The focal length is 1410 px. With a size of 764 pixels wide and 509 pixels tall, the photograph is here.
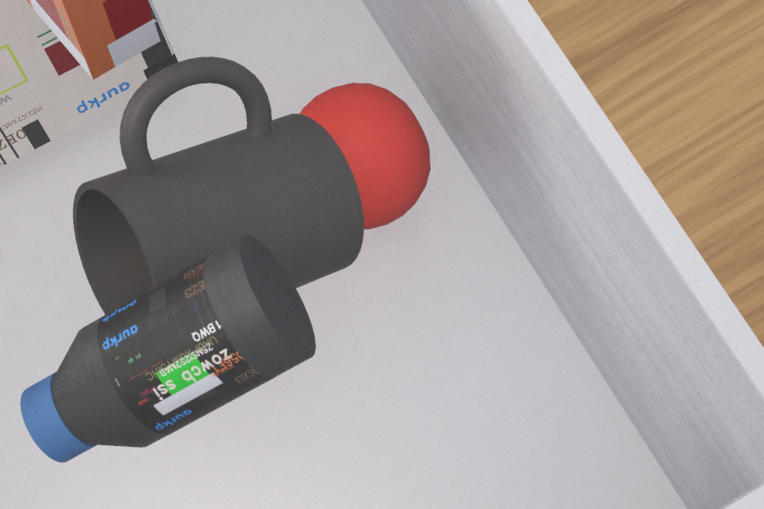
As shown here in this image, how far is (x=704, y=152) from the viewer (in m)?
0.65

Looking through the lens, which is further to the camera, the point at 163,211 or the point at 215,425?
the point at 215,425

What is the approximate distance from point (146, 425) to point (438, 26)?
204 mm

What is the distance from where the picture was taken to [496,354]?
0.62 m

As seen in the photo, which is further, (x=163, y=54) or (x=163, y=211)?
(x=163, y=54)

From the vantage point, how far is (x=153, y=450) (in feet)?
1.99

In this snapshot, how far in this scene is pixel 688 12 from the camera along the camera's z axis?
671 millimetres

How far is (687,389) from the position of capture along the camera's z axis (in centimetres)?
51.1

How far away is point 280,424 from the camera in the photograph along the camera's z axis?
2.001 ft

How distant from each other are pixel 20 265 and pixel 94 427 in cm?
17.3

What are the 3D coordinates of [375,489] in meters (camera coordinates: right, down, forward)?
(-0.003, 0.100, 0.601)

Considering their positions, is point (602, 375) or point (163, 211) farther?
point (602, 375)

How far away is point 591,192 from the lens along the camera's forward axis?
497 mm

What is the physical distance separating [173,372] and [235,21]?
24.9cm

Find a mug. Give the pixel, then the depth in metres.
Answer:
(216, 193), 0.522 metres

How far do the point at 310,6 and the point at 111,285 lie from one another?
0.18m

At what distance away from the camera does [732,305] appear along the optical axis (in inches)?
17.79

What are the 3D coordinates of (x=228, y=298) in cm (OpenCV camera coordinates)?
(-5.0, 1.5, 46.3)
